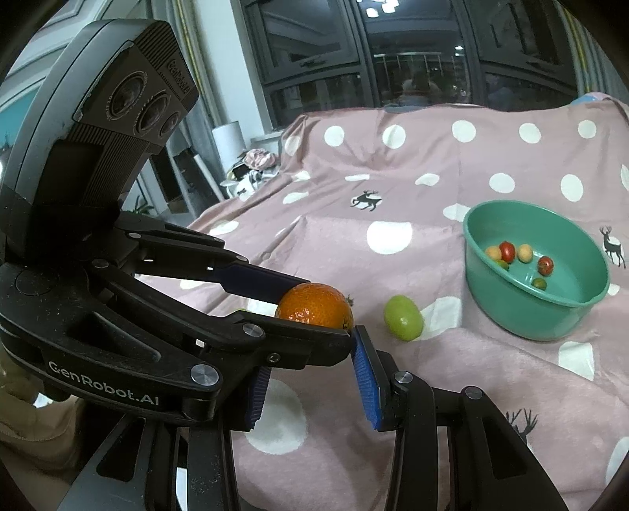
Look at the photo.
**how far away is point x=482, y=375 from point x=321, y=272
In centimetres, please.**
25 cm.

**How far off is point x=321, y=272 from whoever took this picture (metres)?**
0.34 m.

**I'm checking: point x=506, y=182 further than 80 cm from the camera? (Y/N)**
N.

